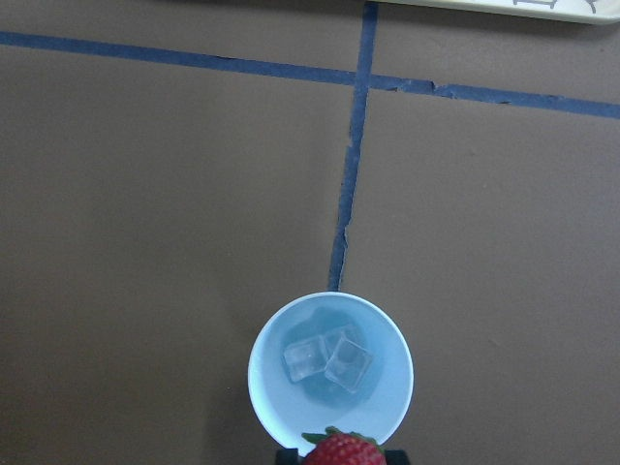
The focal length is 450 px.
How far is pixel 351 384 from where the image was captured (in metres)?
0.27

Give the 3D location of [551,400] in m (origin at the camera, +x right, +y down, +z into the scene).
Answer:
(0.154, 0.106, 0.287)

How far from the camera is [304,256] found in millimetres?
300

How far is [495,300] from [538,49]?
17.4cm

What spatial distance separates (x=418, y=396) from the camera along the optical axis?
290 millimetres

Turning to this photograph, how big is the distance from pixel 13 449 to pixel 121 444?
0.237ft

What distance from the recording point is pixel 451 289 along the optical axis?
0.29 meters

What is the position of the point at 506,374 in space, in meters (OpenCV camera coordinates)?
(0.126, 0.090, 0.289)

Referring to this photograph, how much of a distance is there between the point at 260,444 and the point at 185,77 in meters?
0.25

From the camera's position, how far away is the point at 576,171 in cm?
30.0

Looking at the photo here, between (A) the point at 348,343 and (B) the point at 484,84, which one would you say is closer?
(A) the point at 348,343

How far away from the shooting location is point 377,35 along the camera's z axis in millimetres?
312

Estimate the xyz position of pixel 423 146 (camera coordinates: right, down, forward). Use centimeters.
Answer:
(7.6, -6.0, 30.4)

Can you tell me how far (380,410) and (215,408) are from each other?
4.54 inches

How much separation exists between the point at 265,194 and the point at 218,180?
3.4cm

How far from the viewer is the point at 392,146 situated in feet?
1.00

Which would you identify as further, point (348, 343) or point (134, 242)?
point (134, 242)

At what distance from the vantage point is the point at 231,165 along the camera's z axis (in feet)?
1.01

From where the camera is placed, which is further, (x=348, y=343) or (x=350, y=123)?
(x=350, y=123)

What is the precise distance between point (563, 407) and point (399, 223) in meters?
0.16

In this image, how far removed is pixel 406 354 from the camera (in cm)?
21.6
